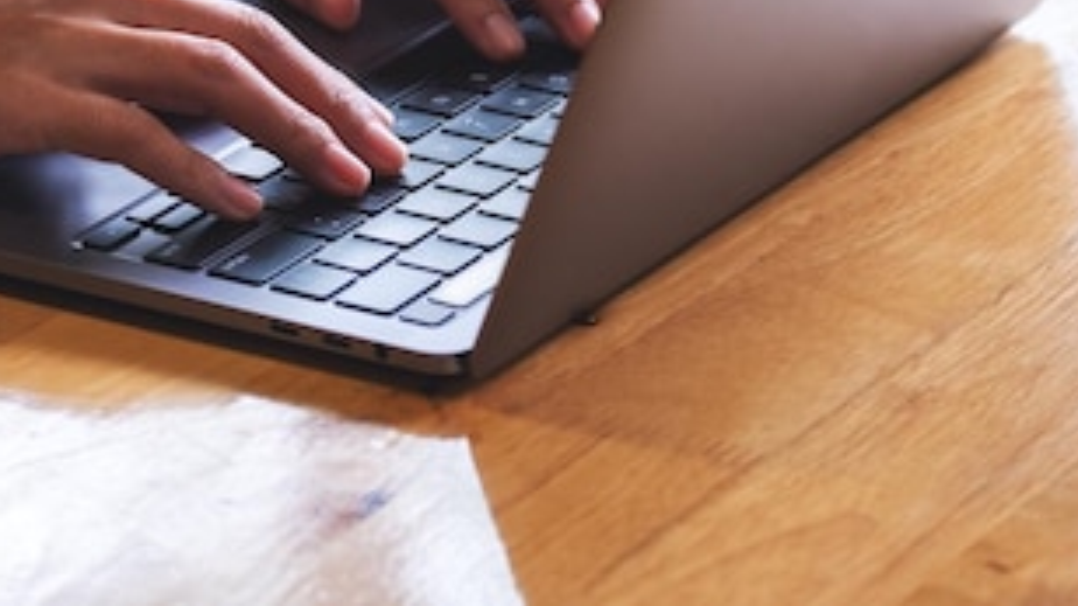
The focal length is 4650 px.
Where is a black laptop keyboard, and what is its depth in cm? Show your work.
Pixel: (393, 218)
Edges: (85, 246), (561, 117)
Apparent size = sqrt((561 - 85)^2 + (246 - 117)^2) = 493 px
Real size: about 12.3 cm
Depth = focal length * real size / apparent size = 4650 * 12.3 / 493 = 116.0 cm
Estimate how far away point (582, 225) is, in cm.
111.0
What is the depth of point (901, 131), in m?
1.225
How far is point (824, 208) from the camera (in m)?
1.186
